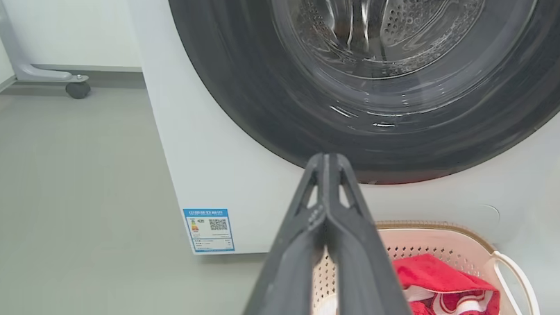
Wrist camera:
From the lens, the spot at pixel (442, 204) is about 537 mm away.
A straight line from the spot at pixel (492, 75) to the spot at pixel (119, 313) would be 660 mm long.
From where the picture was taken, the spot at pixel (544, 172) is about 496 mm away.
Relative to the camera, the spot at pixel (184, 69) sits at a depth of 409 mm.
The spot at pixel (107, 162) has a depth from the camera of 878 mm.
From the camera's viewpoint, the closer of the spot at pixel (492, 75) and the spot at pixel (119, 313) is the spot at pixel (492, 75).
The distance of the spot at pixel (184, 69) from the spot at pixel (442, 204) is about 441 mm.
The spot at pixel (533, 36) has a depth from the camera of 361 mm.
